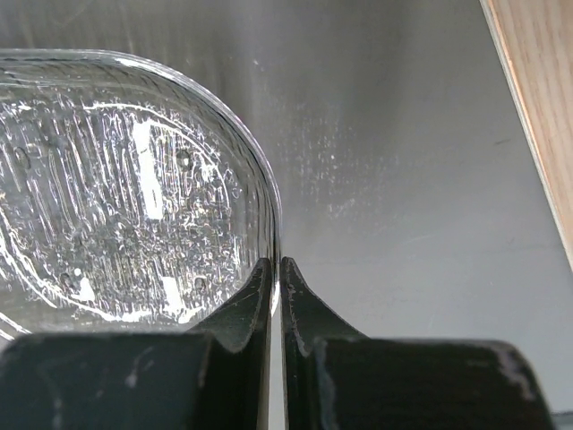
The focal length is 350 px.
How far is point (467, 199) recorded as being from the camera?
0.184 metres

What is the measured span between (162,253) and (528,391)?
0.162 meters

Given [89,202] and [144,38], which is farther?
[89,202]

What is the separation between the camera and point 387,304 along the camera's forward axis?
21.6 cm

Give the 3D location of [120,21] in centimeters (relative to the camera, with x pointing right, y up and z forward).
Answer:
(-6.1, 7.2, 12.7)

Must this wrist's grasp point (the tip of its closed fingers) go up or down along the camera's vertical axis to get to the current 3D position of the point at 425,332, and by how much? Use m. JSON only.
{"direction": "down", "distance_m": 0.057}

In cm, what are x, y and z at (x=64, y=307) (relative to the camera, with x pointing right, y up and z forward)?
(-11.5, -4.6, 17.9)

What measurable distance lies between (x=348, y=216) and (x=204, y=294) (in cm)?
8.5

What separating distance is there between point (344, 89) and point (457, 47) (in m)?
0.050

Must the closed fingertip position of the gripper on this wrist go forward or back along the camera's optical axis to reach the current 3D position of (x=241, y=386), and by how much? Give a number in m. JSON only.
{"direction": "back", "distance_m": 0.098}

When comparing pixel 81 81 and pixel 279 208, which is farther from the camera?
pixel 279 208

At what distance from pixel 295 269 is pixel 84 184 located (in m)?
0.099

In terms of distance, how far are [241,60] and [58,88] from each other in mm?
71

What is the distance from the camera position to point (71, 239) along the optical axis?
16.3 cm

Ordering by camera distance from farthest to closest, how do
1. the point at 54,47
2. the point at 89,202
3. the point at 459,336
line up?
1. the point at 459,336
2. the point at 89,202
3. the point at 54,47

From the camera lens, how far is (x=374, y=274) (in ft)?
0.664

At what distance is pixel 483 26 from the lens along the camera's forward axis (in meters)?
0.143

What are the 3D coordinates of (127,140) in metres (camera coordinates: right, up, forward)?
(-0.065, 0.032, 0.143)

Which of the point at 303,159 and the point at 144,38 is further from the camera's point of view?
the point at 303,159

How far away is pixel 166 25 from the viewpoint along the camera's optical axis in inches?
5.11

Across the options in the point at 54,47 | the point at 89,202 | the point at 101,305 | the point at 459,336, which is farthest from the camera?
the point at 459,336

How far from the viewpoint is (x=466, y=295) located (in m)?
0.220

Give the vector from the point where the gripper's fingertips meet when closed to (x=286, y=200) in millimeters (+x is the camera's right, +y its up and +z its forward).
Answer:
(4, 29, 23)

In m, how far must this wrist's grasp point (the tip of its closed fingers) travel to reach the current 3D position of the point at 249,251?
0.030

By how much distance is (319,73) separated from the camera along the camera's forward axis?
145mm

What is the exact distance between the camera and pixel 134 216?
0.160 meters

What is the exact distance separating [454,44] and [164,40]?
0.385 ft
